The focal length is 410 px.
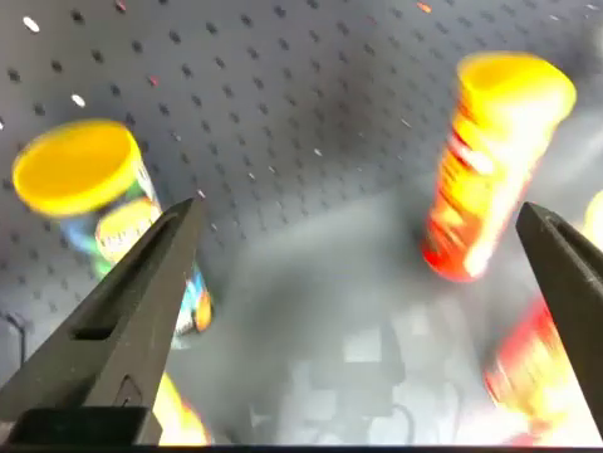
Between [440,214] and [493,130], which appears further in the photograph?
[440,214]

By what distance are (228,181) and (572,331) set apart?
360 millimetres

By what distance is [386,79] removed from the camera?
1.360ft

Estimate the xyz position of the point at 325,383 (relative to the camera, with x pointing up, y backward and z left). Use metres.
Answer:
(-0.139, -0.360, -0.021)

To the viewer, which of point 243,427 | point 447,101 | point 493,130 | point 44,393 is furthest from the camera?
point 447,101

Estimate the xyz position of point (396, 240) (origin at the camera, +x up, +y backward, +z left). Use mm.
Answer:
(-16, -449, -104)

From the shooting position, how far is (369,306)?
403 mm

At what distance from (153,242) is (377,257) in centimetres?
35.4

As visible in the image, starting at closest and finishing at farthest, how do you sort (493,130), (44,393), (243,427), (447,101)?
(44,393) → (493,130) → (243,427) → (447,101)

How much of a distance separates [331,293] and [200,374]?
0.143 m

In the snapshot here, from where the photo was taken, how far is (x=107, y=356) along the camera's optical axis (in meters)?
0.074

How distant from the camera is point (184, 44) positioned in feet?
1.055

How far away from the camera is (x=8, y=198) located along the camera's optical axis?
0.340 metres

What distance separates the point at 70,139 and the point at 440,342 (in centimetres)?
33.7

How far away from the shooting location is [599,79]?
55.2 centimetres

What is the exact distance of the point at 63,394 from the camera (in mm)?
67

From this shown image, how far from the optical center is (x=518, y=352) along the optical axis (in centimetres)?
29.7

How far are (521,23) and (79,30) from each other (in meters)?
0.426

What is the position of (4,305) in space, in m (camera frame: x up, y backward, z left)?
(-0.073, -0.398, 0.276)

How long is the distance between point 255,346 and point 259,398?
4.8 cm

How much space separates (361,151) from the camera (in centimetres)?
46.1

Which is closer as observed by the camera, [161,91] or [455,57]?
[161,91]

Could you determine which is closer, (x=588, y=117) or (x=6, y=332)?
(x=6, y=332)
